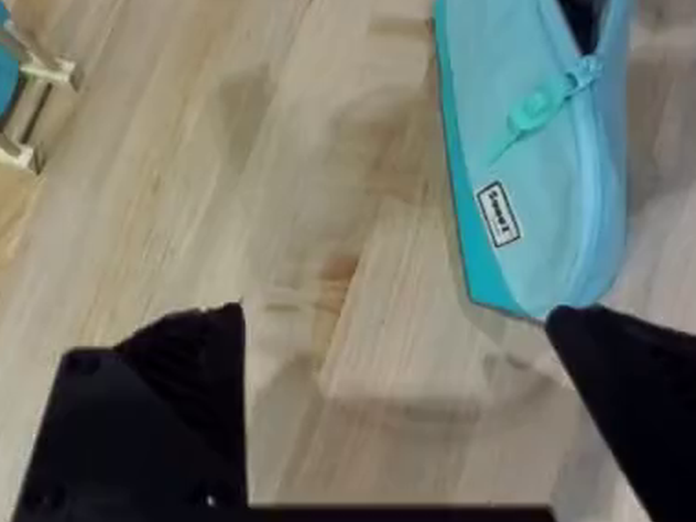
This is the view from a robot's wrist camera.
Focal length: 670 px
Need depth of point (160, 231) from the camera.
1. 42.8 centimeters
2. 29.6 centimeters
1
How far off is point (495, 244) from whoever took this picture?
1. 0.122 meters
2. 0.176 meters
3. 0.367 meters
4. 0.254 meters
3
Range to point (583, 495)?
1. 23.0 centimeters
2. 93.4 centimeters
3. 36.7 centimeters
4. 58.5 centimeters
3
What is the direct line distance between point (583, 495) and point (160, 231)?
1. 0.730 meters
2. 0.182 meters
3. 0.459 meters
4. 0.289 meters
4
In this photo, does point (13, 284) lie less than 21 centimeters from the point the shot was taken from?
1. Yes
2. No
2
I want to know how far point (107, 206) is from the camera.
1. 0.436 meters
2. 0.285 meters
1
